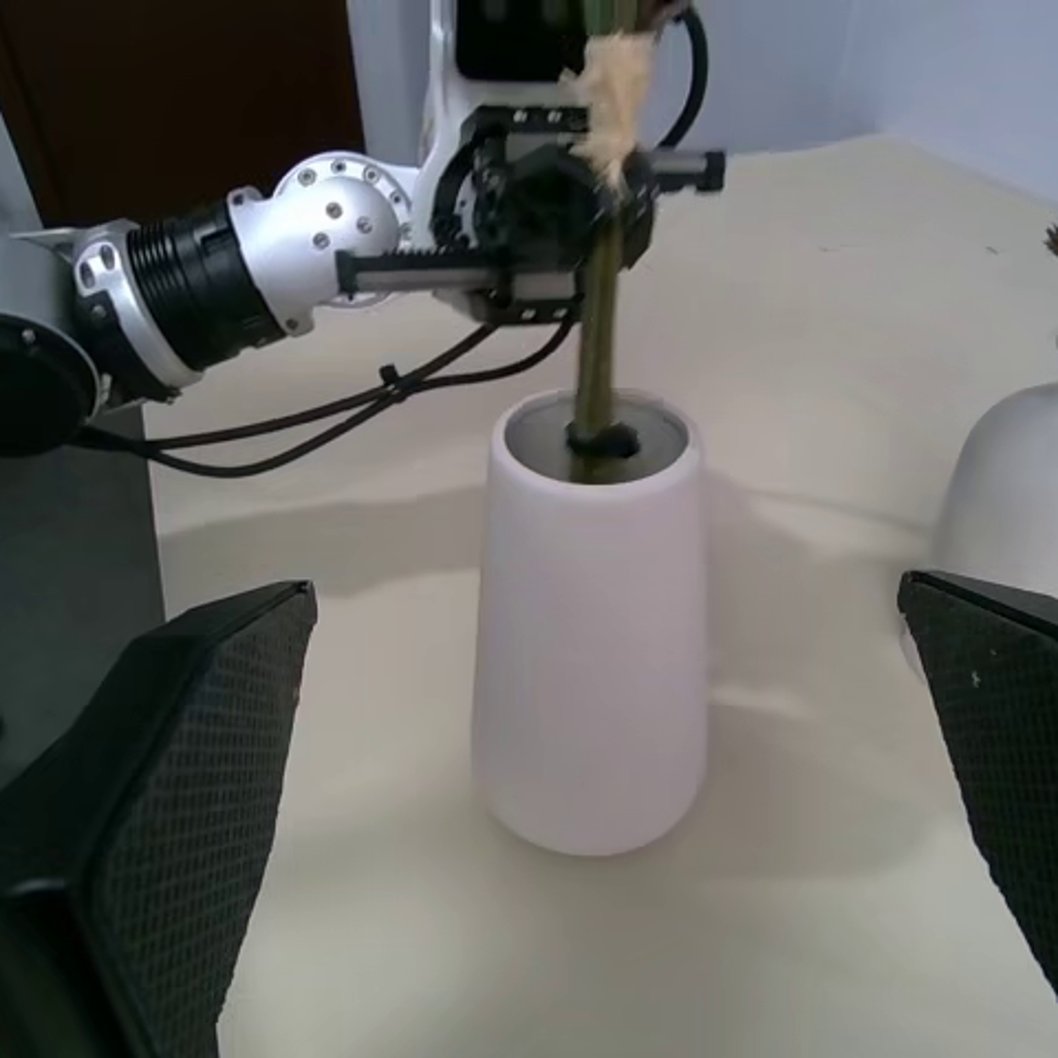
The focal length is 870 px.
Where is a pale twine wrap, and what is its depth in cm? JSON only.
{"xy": [613, 87], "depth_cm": 17.2}
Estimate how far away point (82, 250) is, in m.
0.320
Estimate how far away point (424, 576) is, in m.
0.385
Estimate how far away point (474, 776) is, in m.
0.290
